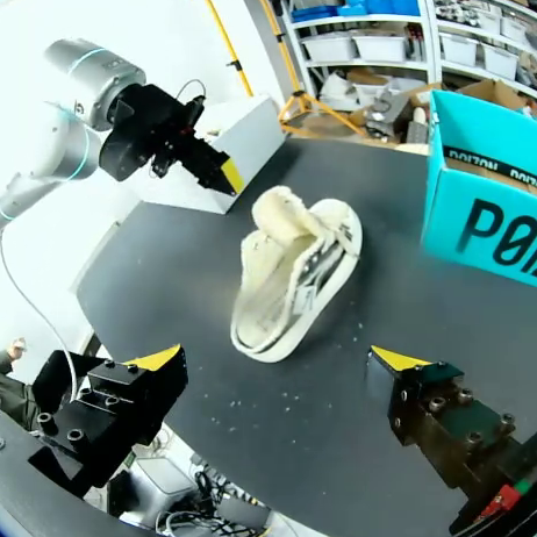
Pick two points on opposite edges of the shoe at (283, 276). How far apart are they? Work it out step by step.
Actual size ≈ 13.0 cm
Opposite edges: (242, 266), (337, 290)
Size in pixels = √((337 − 242)² + (290 − 266)²) = 98 px
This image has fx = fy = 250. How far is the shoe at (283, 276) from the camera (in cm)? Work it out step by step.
Depth = focal length × actual size / size in pixels = 250 × 13.0 / 98 = 33.2 cm
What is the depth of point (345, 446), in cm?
22.0
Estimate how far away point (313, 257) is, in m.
0.274
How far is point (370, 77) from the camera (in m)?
1.651
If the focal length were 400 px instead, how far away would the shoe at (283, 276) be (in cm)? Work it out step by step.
Depth = focal length × actual size / size in pixels = 400 × 13.0 / 98 = 53.1 cm
